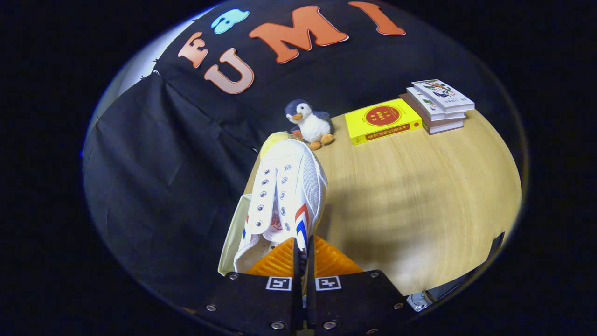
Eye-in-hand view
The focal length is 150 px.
> Which is the closer of the two, the yellow book at pixel 382,120 or the white shoe at pixel 287,196?
the white shoe
> Tell me the distance from the camera to the plush penguin at pixel 309,122. I need it in cm.
roughly 55.0 cm
> How far into the scene is the light wooden table at pixel 419,196, counting from the camera? I need it in cm.
roughly 28.9 cm
> Could you tell me how far apart the plush penguin at pixel 309,122 and the white shoe at pixel 287,196 really are? I need it in cm.
roughly 47.0 cm
> Quick one: how much further out is pixel 364,96 than the storage box at pixel 232,238? I need it in cm.
roughly 25.6 cm
> depth of pixel 377,242
I need it in cm.
roughly 28.7 cm
> Is the distance from the camera to pixel 368,177 greater than the distance to pixel 215,88? Answer yes or no.
no
> Pixel 229,169 is less than 50 cm from camera, true? Answer yes or no.
no
